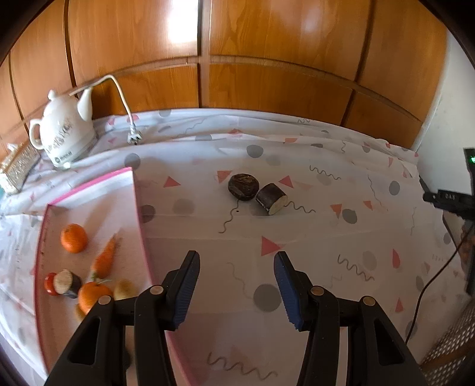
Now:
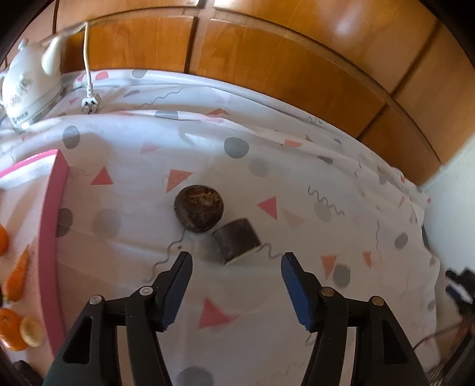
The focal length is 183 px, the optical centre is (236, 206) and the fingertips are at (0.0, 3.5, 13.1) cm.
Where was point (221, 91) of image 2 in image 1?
[231, 116]
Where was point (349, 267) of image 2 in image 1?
[354, 210]
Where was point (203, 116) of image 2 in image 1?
[228, 134]
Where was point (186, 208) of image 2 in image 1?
[237, 185]
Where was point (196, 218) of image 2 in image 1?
[244, 190]
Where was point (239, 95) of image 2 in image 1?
[245, 116]
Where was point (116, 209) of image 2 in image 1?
[188, 198]
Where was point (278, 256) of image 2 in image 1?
[300, 207]
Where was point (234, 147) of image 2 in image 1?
[253, 150]
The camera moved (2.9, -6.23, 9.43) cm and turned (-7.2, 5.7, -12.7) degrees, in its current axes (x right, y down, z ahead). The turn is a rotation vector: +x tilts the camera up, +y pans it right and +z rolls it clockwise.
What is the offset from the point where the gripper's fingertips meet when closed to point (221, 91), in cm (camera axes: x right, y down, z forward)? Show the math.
In image 1: (231, 116)
Lens distortion: too large to triangulate
Depth by eye ≈ 25.4 cm
Right of the camera ≈ -2.4 cm
Down from the camera ≈ -18.7 cm
From the fingertips = (right, down, depth) − fingertips = (-2.4, -18.7, 25.4) − (0.0, 3.5, 13.1) = (-2.4, -22.2, 12.3) cm
Between the fingers? no
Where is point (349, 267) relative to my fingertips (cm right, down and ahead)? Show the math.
In image 1: (354, 210)
Lens distortion: too large to triangulate
Depth by eye ≈ 18.8 cm
Right of the camera ≈ 14.2 cm
Down from the camera ≈ 7.6 cm
From the fingertips = (right, down, depth) − fingertips = (14.2, 7.6, 18.8) − (0.0, 3.5, 13.1) = (14.2, 4.1, 5.7) cm
Between the fingers? no
